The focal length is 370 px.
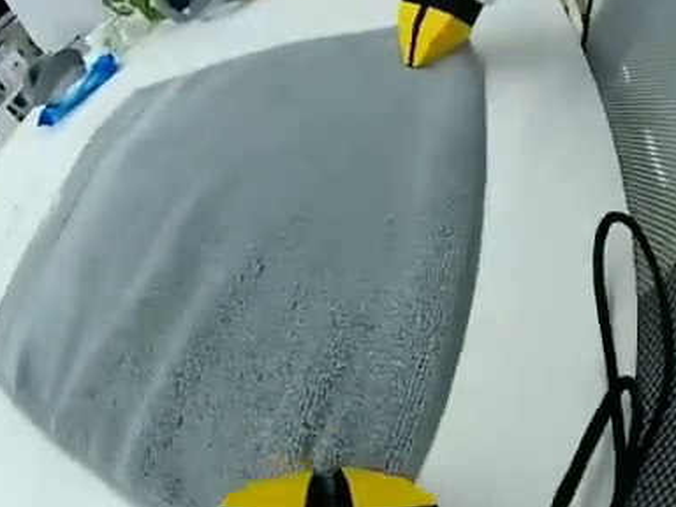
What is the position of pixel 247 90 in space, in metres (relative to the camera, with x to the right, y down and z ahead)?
(-0.074, -0.136, 0.282)

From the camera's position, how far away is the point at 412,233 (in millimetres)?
164

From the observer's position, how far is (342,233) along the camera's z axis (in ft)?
0.568

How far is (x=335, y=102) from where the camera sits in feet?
0.772

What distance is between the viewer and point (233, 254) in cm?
18.3

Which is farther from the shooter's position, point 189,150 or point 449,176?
point 189,150

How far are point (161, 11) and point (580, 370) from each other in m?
0.748

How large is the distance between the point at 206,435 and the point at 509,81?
26.8 centimetres

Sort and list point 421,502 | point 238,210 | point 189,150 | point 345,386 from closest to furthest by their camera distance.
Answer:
point 421,502
point 345,386
point 238,210
point 189,150

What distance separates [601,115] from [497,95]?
2.77 inches

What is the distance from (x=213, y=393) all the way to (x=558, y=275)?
6.08 inches

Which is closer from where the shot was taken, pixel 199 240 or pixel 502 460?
pixel 502 460

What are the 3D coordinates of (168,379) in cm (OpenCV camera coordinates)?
(-8.0, 5.7, 15.4)

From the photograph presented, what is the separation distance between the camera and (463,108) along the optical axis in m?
0.205

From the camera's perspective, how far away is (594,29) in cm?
22.0

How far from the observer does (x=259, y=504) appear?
7.7cm

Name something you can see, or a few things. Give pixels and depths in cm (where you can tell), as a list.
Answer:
- grey towel (268,226): 18.8 cm
- black cable (611,382)
- white table (543,314): 12.9 cm

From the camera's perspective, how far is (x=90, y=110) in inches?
16.96
